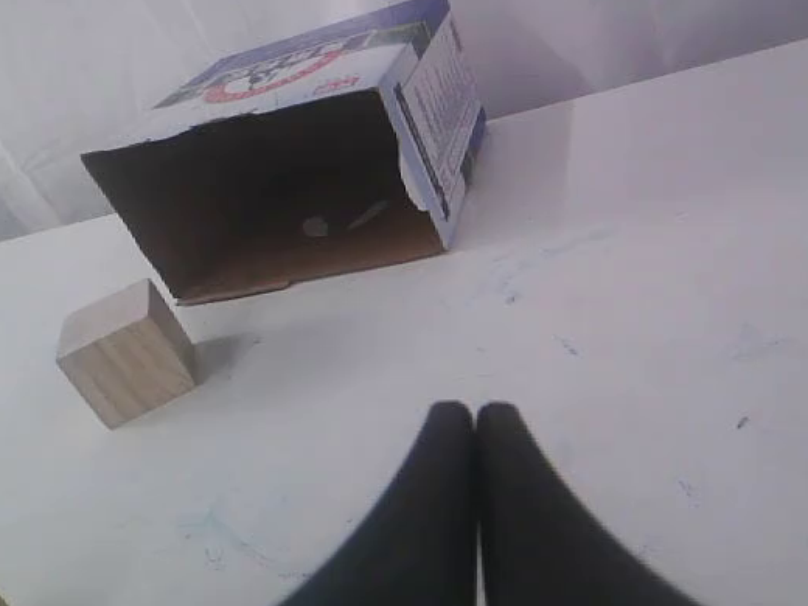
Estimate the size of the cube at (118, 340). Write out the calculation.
Actual size ≈ 8.5 cm
Edge pixels: (98, 300), (152, 409)
Size in the image = sqrt((152 - 98)^2 + (409 - 300)^2) = 122 px
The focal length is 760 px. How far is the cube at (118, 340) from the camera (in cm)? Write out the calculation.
Depth = focal length * actual size / size in the image = 760 * 8.5 / 122 = 53.0 cm
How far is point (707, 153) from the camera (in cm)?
55.2
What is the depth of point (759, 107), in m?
0.582
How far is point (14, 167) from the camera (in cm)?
97.2
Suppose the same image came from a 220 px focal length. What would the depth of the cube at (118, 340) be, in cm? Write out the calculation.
Depth = focal length * actual size / size in the image = 220 * 8.5 / 122 = 15.3 cm
